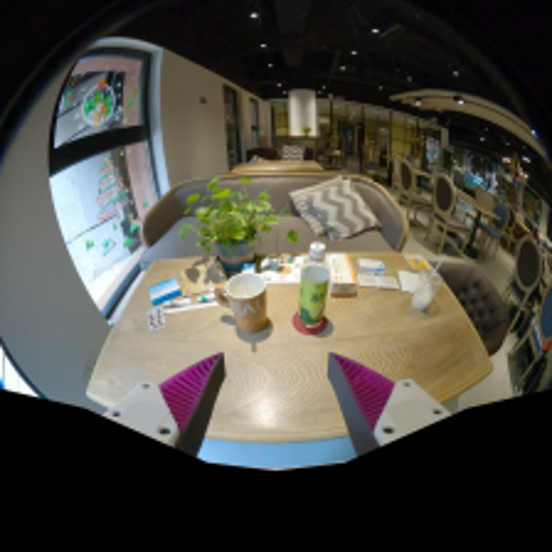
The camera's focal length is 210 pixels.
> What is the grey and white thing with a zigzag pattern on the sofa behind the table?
A cushion.
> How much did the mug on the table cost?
Can't tell from the photo.
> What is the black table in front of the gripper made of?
The table in front of the gripper isn't black; it's light brown and looks like wood.
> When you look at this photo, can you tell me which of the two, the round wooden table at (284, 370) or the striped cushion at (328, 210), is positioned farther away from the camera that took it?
the striped cushion
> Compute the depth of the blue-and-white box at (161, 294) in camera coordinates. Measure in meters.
approximately 0.600 metres
